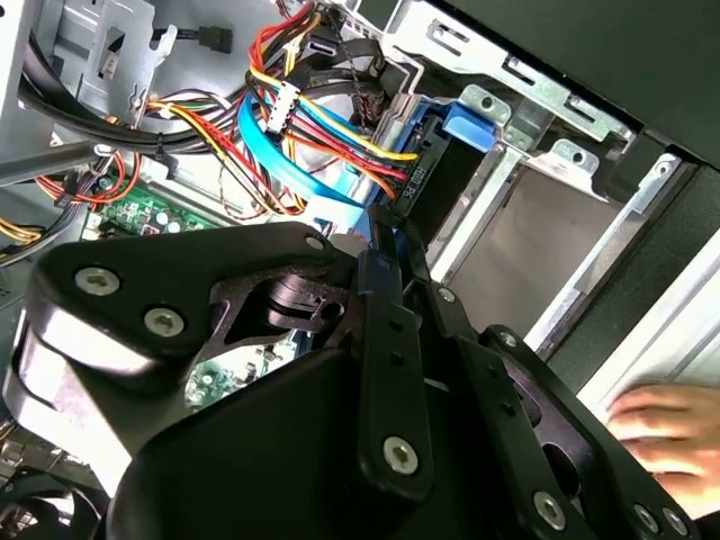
From where the picture was taken, the spot at pixel column 668, row 275 is about 14.6 cm away.
From where the picture was taken, the spot at pixel column 424, row 474 is about 6.4 cm away.
From where the picture was taken, the spot at pixel column 70, row 33 is about 26.5 cm away.
From where the picture was taken, the spot at pixel column 327, row 201 is about 15.2 cm away.
From where the picture was taken, the spot at pixel column 498, row 70 is about 12.9 cm away.
From where the picture was taken, the spot at pixel column 690, row 24 is about 12.0 cm away.
The actual distance between the spot at pixel column 327, row 201 and the spot at pixel column 424, row 474 is close to 10.4 cm.
The depth at the spot at pixel column 362, row 397 is 7.2 cm.
